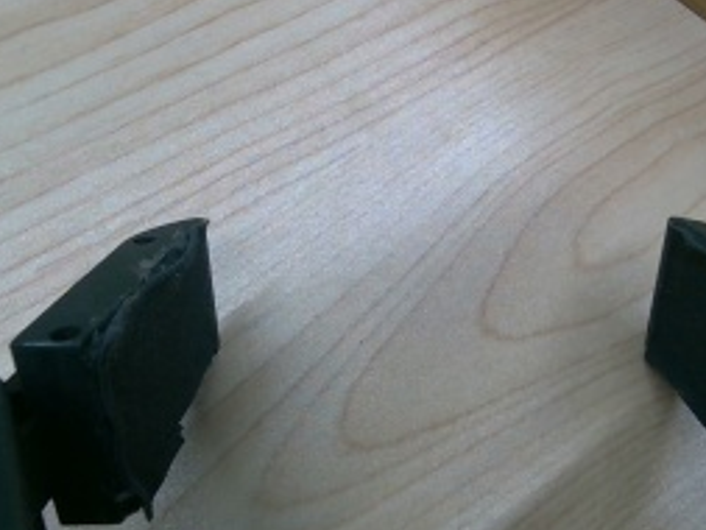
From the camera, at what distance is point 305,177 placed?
11.7cm

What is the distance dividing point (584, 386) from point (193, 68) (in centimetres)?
10.0

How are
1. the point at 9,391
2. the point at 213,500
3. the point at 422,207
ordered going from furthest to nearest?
the point at 422,207, the point at 213,500, the point at 9,391

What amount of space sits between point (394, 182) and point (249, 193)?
28 millimetres

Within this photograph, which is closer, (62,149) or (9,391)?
(9,391)

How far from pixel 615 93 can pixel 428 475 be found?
0.086m

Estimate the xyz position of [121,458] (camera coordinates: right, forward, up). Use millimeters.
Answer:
(-25, 67, -21)

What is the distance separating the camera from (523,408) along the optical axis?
9.6cm

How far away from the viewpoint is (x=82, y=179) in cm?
12.0

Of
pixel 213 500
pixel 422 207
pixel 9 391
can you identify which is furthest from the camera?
pixel 422 207

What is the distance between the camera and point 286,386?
100 mm

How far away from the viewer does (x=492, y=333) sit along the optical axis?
0.334 feet

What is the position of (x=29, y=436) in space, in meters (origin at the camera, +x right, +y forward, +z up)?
(-0.033, 0.064, -0.018)

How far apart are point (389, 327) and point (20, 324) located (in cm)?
6.3

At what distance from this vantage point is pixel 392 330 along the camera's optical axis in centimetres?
10.3

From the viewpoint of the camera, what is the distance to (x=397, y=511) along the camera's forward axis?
0.297 ft

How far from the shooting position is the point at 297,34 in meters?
0.133

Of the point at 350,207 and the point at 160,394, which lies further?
the point at 350,207

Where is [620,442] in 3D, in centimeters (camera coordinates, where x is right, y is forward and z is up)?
(4.2, 9.3, -2.8)

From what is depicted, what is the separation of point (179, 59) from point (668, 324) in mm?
108

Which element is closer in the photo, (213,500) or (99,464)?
(99,464)

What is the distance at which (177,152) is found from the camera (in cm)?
12.1
